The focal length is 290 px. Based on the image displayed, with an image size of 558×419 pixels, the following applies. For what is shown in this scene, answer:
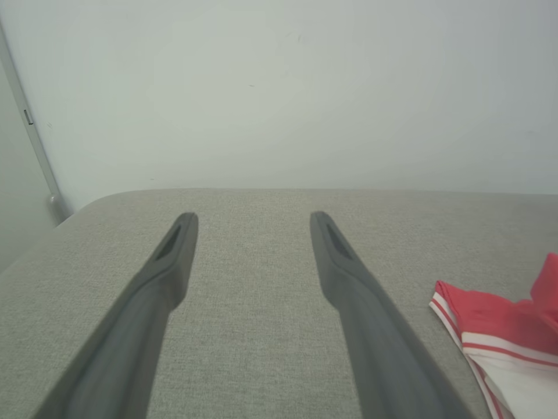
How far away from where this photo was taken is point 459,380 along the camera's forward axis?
22.2 centimetres

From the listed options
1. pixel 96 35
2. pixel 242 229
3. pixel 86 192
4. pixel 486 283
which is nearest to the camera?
pixel 486 283

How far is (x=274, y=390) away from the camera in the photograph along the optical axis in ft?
0.704

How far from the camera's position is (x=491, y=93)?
626mm

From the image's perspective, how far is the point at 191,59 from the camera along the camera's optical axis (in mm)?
601

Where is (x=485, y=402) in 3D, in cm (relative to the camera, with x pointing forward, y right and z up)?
(21.1, 15.1, -14.1)

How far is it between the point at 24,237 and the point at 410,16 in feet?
3.338

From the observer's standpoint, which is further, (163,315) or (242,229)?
(242,229)

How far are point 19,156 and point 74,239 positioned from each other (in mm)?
458

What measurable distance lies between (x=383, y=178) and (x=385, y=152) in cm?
6.6

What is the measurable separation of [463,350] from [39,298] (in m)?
0.409

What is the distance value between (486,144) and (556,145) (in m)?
0.173

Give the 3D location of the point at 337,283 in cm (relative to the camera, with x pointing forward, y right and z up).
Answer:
(8.0, 1.6, -2.0)

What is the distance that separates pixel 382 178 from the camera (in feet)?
2.378

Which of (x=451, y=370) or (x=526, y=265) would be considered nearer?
(x=451, y=370)

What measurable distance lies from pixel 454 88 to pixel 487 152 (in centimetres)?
18.4

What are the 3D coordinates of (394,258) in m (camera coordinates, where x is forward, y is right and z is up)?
(0.338, 0.133, -0.056)

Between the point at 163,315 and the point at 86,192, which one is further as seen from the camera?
the point at 86,192

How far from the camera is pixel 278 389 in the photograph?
0.215 m

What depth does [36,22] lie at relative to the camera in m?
0.562

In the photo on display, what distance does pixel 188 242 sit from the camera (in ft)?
0.301

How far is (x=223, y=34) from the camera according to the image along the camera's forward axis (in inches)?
22.72

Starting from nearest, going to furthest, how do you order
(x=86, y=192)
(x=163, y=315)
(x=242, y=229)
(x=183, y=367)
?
(x=163, y=315), (x=183, y=367), (x=242, y=229), (x=86, y=192)
